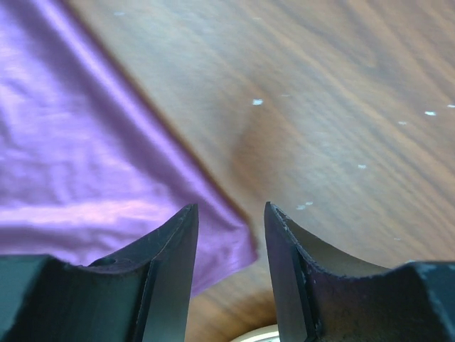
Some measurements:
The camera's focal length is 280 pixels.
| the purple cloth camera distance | 8.5 in |
